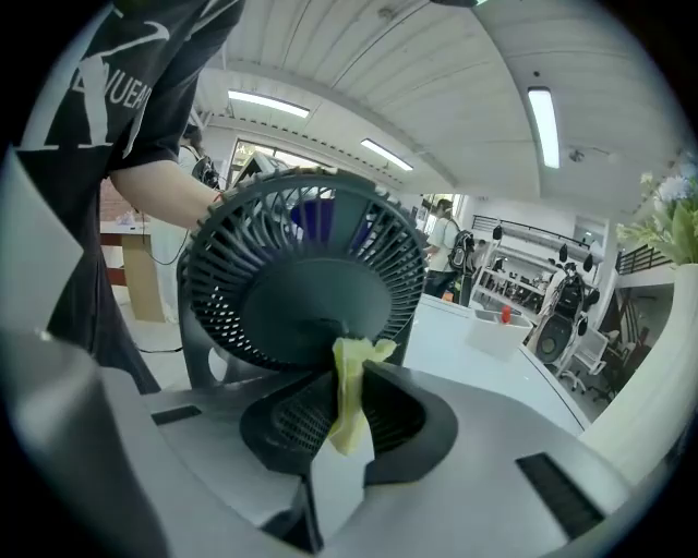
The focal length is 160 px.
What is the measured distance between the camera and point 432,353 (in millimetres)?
260

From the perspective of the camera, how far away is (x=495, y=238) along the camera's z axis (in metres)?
2.266

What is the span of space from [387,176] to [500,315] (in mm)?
5146

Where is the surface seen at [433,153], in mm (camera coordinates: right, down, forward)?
(1517, -2409, 2471)

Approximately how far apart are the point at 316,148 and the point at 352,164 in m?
1.009

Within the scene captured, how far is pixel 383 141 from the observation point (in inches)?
102.87

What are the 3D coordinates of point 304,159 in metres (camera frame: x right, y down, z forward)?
(-1.209, -3.061, 3.535)

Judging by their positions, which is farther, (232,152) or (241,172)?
(232,152)

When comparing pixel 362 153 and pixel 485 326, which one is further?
pixel 362 153

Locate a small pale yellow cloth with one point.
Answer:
(346, 431)

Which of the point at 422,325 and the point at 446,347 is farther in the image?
the point at 422,325

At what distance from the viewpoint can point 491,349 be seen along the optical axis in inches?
10.28

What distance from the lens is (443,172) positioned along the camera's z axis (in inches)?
114.40

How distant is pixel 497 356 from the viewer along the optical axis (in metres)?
0.254

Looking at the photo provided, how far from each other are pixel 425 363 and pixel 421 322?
0.152 meters

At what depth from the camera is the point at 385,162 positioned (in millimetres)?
3574

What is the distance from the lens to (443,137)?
194.3 cm

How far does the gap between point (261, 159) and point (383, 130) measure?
3.040 metres
